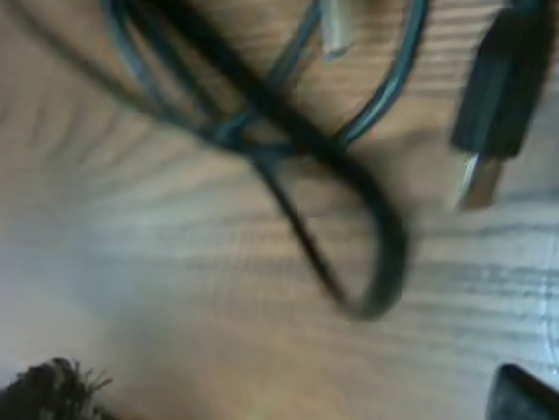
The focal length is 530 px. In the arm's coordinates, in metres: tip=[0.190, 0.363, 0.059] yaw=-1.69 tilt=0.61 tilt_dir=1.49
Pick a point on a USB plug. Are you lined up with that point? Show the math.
USB plug: at (492, 84)
Where the gripper would land if it went straight down: (438, 235)
Gap right in the picture ≈ 0.013 m
Gap up in the picture ≈ 0.048 m
Picture right, in the arm's axes = (cos(yaw), sin(yaw)) = (cos(-1.69), sin(-1.69)) = (-0.119, -0.993)
Picture up, in the arm's axes = (-sin(yaw), cos(yaw)) = (0.993, -0.119)
Move = gap right · picture right + gap up · picture up = 0.013 · (-0.119, -0.993) + 0.048 · (0.993, -0.119) = (0.046, -0.019) m
Goal = tip + move = (0.190, 0.363) + (0.046, -0.019) = (0.236, 0.344) m
Distance to move = √(0.046² + (-0.019)²) = 0.050 m
Lined up (within 0.02 m)? 0.050 ≥ 0.02, so no
